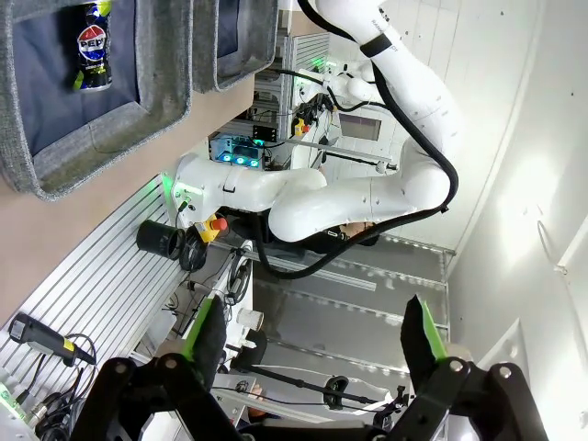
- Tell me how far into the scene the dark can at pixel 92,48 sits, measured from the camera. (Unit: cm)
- 27.9 cm
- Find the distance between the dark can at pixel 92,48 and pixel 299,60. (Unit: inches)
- 67.9 in
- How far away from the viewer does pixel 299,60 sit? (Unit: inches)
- 70.9 in
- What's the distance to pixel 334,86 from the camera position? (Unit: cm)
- 174.2 cm
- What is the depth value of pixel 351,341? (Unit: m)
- 3.025 m
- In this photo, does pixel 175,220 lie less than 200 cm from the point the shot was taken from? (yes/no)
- yes
